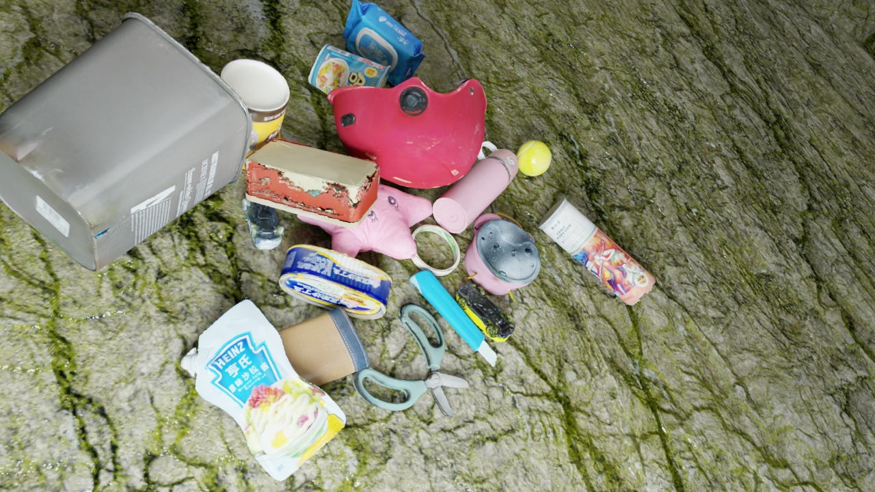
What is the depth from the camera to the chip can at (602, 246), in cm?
110.6
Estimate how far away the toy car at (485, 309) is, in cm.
94.5
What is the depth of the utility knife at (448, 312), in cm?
92.6
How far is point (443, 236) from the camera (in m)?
0.97
